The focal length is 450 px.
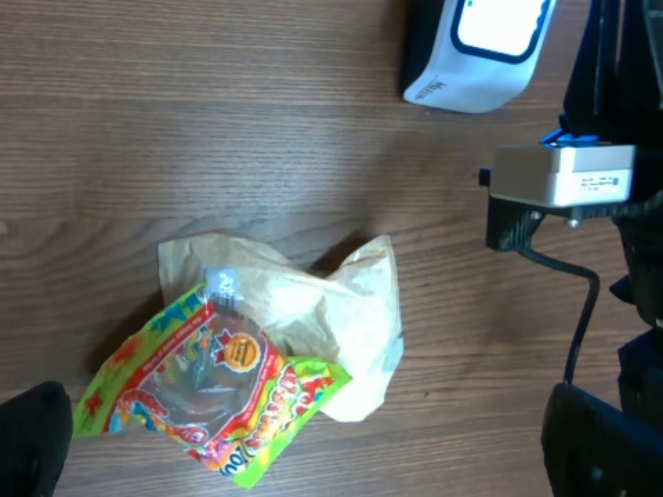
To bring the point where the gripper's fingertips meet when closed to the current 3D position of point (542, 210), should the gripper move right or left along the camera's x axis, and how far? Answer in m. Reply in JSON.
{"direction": "right", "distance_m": 0.096}

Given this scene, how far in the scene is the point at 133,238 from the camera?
0.331 m

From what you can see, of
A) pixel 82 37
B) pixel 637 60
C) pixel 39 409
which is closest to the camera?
pixel 39 409

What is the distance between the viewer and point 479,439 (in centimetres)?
43.7

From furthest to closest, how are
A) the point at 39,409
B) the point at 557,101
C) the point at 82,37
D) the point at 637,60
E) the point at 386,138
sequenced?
the point at 557,101 > the point at 386,138 > the point at 82,37 > the point at 637,60 > the point at 39,409

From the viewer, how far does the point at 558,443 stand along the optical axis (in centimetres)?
8.7

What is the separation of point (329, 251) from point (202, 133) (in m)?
0.140

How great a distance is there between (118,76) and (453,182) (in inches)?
11.50

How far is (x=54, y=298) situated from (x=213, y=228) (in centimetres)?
12.7

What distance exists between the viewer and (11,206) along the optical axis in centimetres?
30.4

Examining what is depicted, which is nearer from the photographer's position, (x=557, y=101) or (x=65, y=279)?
(x=65, y=279)

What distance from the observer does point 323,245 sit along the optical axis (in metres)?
0.379

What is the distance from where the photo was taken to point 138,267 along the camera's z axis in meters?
0.333

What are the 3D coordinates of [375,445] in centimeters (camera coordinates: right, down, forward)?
(3.8, 17.6, 40.3)

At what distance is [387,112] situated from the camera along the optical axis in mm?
391

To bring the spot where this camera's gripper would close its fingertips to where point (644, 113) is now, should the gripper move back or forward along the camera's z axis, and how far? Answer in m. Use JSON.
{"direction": "forward", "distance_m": 0.107}

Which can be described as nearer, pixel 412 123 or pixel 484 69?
pixel 484 69

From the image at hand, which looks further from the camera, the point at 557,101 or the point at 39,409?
the point at 557,101

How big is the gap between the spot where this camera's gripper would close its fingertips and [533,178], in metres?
0.143

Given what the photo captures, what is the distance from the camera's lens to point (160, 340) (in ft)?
0.910

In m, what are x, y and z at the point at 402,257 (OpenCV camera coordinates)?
(0.062, 0.008, 0.402)

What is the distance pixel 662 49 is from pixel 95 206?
34.0 cm

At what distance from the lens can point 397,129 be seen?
39.4 centimetres

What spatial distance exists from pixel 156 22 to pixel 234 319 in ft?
0.757

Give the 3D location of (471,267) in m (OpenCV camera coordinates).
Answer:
(0.129, 0.017, 0.424)

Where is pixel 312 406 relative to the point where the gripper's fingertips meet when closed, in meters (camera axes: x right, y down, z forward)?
(-0.006, 0.080, 0.229)

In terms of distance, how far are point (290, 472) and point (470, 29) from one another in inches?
14.96
